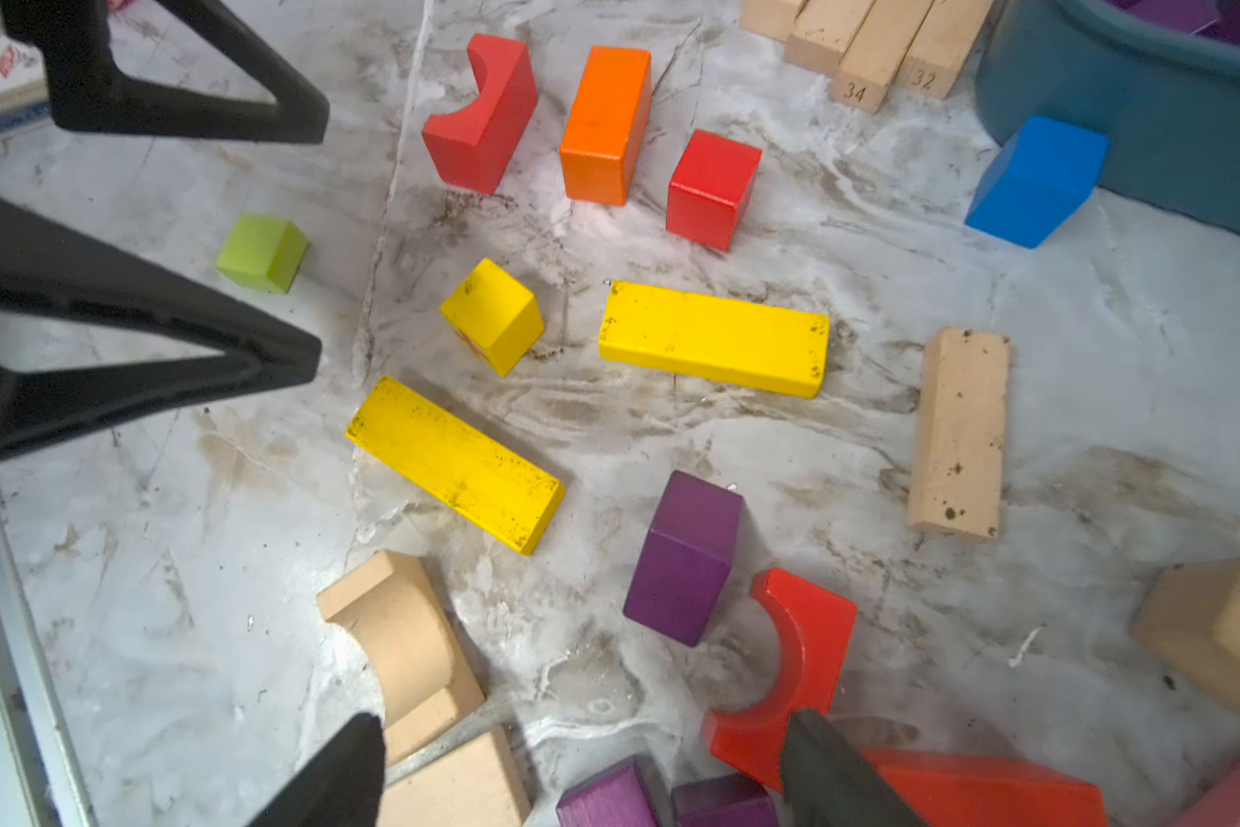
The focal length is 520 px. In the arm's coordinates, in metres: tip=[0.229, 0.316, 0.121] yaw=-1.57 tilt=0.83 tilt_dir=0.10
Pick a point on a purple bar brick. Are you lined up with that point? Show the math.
Purple bar brick: at (682, 572)
Going straight down, the gripper lands at: (621, 696)
Gap right in the image ≈ 0.023 m
Gap up in the image ≈ 0.038 m
Image right, in the arm's axes = (cos(yaw), sin(yaw)) = (cos(-1.57), sin(-1.57)) = (0.001, -1.000)
Image up, in the arm's axes = (-sin(yaw), cos(yaw)) = (1.000, 0.001)
Move = gap right × image right + gap up × image up = 0.023 × (0.001, -1.000) + 0.038 × (1.000, 0.001) = (0.038, -0.023) m
Goal = tip + move = (0.229, 0.316) + (0.038, -0.023) = (0.267, 0.293) m
Length of the move = √(0.038² + (-0.023)²) = 0.044 m
Lined up (within 0.02 m)? 0.044 ≥ 0.02, so no
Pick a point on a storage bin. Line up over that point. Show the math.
Storage bin: at (1204, 161)
Going straight down, the gripper lands at: (621, 696)
Gap right in the image ≈ 0.215 m
Gap up in the image ≈ 0.170 m
Image right, in the arm's axes = (cos(yaw), sin(yaw)) = (cos(-1.57), sin(-1.57)) = (0.001, -1.000)
Image up, in the arm's axes = (-sin(yaw), cos(yaw)) = (1.000, 0.001)
Move = gap right × image right + gap up × image up = 0.215 × (0.001, -1.000) + 0.170 × (1.000, 0.001) = (0.170, -0.215) m
Goal = tip + move = (0.229, 0.316) + (0.170, -0.215) = (0.399, 0.101) m
Length of the move = √(0.170² + (-0.215)²) = 0.274 m
Lined up to begin with (within 0.02 m)? 0.274 ≥ 0.02, so no
